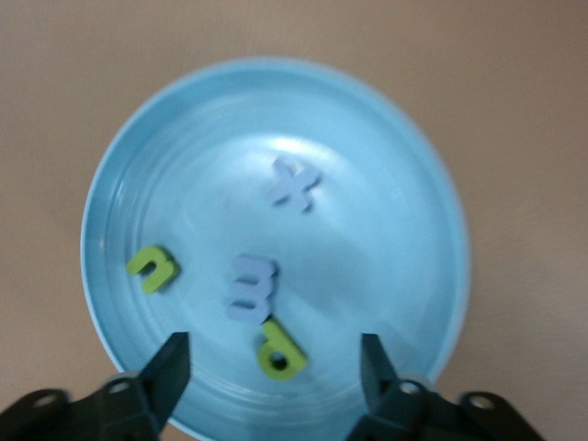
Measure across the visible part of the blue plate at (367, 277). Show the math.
True size ≈ 19.7 cm
Edge pixels: (81, 249), (469, 249)
Size in the image = 469 − 81 = 388 px
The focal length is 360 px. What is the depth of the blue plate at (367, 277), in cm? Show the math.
Distance = focal length × true size / size in the image = 360 × 19.7 / 388 = 18.3 cm
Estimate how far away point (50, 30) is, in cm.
21.6
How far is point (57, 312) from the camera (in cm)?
23.2
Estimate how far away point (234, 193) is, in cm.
19.5
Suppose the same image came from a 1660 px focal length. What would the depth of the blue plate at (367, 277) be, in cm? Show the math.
Distance = focal length × true size / size in the image = 1660 × 19.7 / 388 = 84.3 cm
